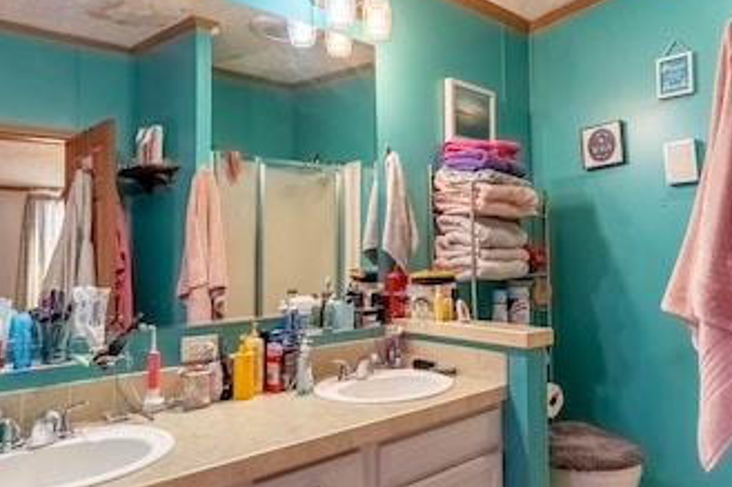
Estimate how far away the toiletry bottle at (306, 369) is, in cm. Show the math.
Opposite edges: (305, 336), (305, 394)
Physical span parallel to the image plane ≈ 18.9 cm
Span in the image = 394 − 336 = 58 px
Focal length ≈ 530 px
Depth = focal length × physical span / span in the image = 530 × 18.9 / 58 = 172.7 cm
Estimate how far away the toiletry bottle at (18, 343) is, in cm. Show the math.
Opposite edges: (20, 311), (20, 369)
Physical span parallel to the image plane ≈ 14.7 cm
Span in the image = 369 − 311 = 58 px
Depth = focal length × physical span / span in the image = 530 × 14.7 / 58 = 134.3 cm
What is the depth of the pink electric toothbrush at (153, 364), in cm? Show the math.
Opposite edges: (154, 326), (153, 413)
Physical span parallel to the image plane ≈ 24.5 cm
Span in the image = √((154 − 153)² + (413 − 326)²) = 87 px
Depth = focal length × physical span / span in the image = 530 × 24.5 / 87 = 149.3 cm
